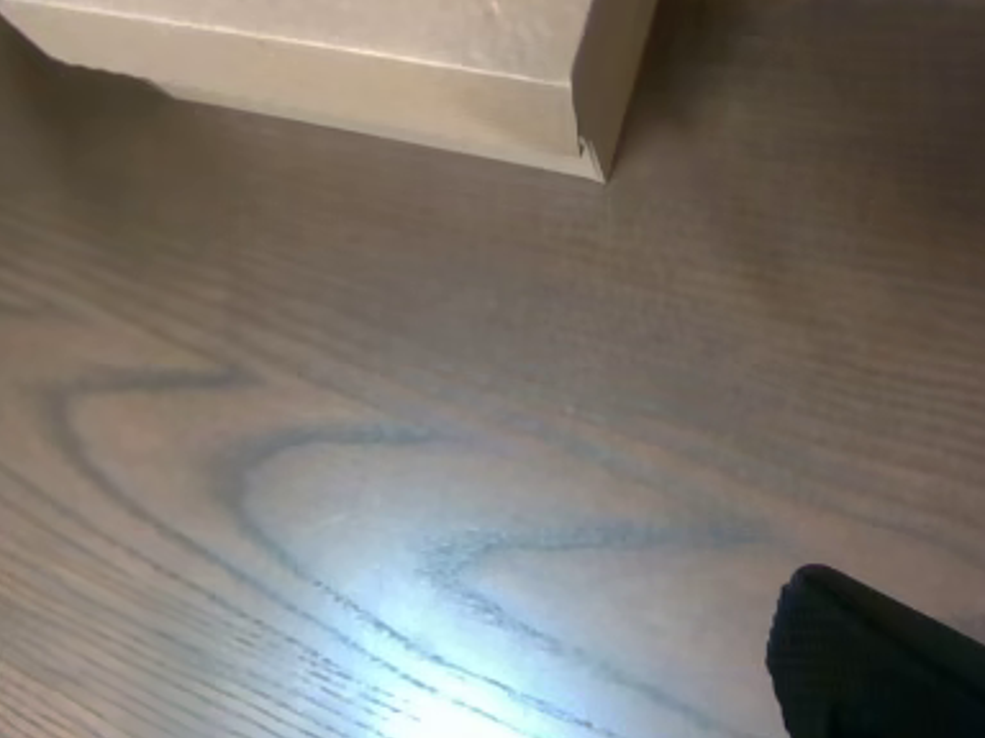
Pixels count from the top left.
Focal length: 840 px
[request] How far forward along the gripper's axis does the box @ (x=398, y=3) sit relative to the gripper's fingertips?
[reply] Roughly 16.2 centimeters ahead of the tips.
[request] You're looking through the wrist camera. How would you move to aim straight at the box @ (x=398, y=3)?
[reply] You'd go 0.6 centimeters to the right and 5.8 centimeters up.
